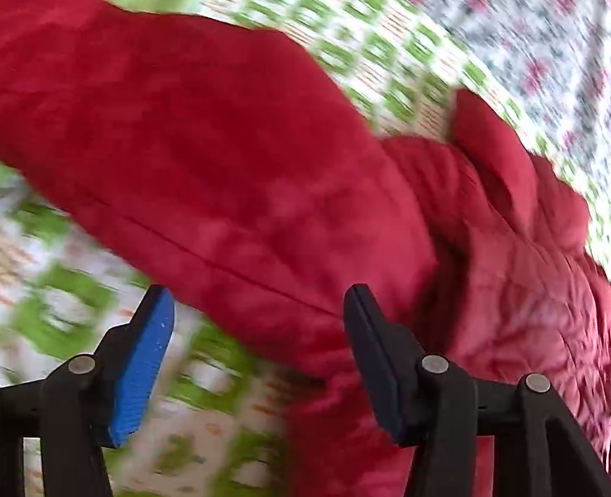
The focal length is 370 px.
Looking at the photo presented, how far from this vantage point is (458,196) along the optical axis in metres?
0.275

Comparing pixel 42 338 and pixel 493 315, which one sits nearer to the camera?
pixel 42 338

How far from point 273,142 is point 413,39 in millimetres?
294

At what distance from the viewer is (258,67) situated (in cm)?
17.5

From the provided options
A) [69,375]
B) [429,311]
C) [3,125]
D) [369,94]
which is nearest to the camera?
[69,375]

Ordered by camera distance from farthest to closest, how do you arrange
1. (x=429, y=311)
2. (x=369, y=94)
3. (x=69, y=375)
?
(x=369, y=94) → (x=429, y=311) → (x=69, y=375)

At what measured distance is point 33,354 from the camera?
12.6 cm

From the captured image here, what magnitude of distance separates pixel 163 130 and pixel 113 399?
5.01 inches

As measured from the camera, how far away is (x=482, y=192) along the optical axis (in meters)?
0.305

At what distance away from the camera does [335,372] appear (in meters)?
0.165

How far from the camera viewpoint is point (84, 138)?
14.2 centimetres

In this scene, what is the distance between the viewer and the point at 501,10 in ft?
1.080

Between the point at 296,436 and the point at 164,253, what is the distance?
104mm

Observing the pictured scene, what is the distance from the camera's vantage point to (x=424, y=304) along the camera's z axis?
0.191 metres

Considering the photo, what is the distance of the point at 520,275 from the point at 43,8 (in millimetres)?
361

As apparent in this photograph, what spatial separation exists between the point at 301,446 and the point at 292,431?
1.1cm

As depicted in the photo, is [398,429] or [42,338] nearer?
[398,429]

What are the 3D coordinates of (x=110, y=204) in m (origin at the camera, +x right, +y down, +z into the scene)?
(-0.082, -0.017, 0.141)

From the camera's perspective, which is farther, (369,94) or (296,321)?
(369,94)

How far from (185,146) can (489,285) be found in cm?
18.2

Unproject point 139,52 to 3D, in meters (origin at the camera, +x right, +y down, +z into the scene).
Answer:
(-0.090, -0.106, 0.168)

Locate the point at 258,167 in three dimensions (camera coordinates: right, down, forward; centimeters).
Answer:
(-2.0, -3.5, 15.9)

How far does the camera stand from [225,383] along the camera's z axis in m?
0.168
